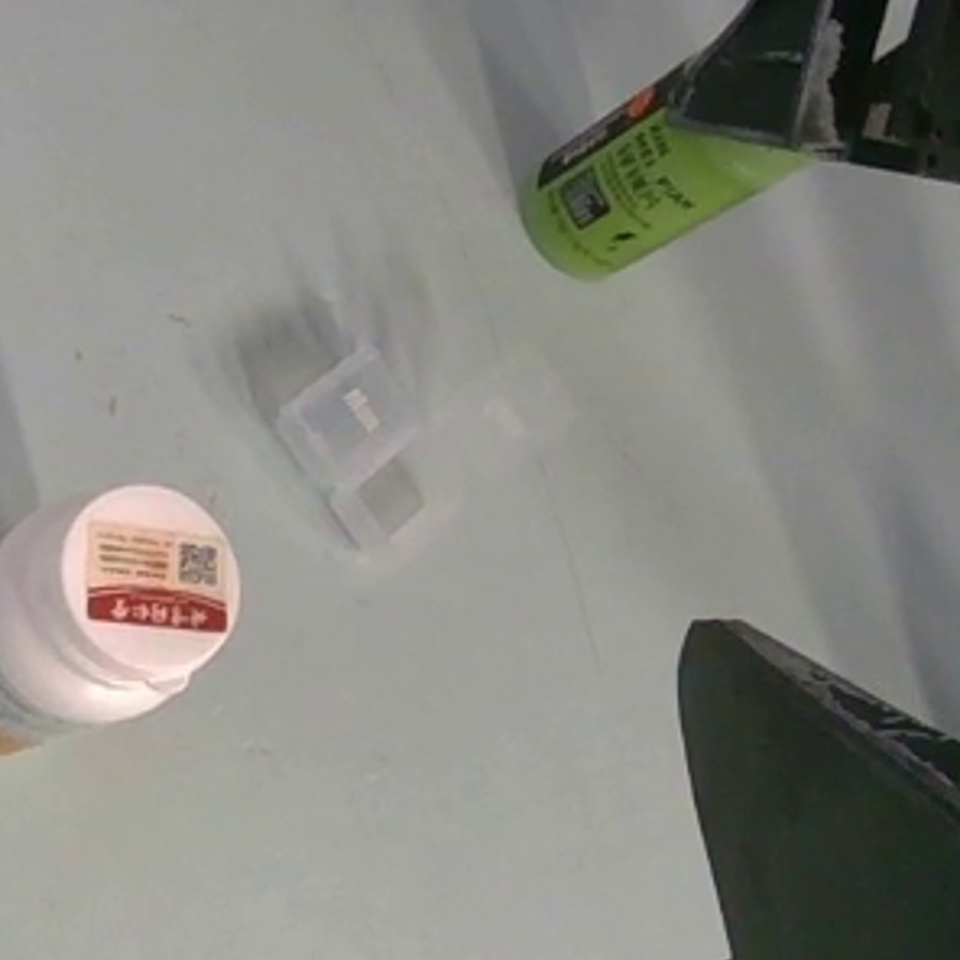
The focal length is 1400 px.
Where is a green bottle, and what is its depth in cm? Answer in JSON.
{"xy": [647, 173], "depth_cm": 46.5}
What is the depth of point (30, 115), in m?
0.417
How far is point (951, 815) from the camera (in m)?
0.091
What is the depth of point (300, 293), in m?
0.449
